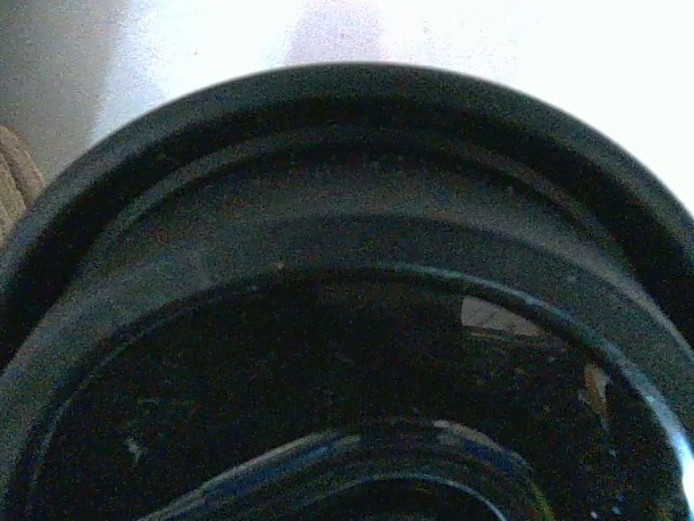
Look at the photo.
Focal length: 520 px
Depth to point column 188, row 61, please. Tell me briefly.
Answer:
0.143 meters.
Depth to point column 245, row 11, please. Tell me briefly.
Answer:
0.138 meters.
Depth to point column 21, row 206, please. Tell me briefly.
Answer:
0.109 meters.
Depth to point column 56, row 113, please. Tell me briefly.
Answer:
0.147 meters.
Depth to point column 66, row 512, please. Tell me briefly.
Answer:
0.065 meters.
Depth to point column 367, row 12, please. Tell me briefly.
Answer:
0.139 meters.
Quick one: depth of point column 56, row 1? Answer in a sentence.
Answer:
I'd estimate 0.136 meters.
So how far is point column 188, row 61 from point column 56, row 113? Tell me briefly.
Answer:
~0.042 meters
